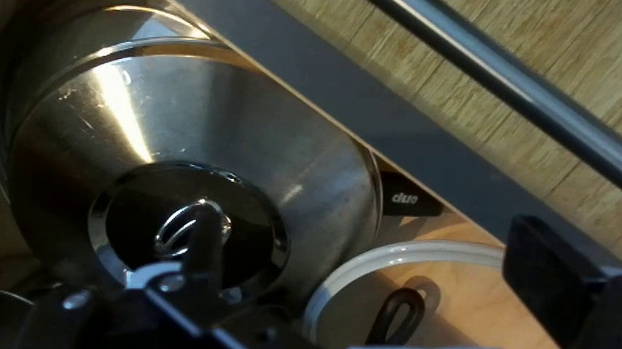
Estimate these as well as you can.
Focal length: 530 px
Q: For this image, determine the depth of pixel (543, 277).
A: 146 mm
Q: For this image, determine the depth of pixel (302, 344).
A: 90 mm
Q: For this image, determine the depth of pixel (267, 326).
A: 94 mm
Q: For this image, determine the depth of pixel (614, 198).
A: 890 mm
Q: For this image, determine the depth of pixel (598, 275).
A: 132 mm
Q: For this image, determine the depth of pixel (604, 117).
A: 861 mm
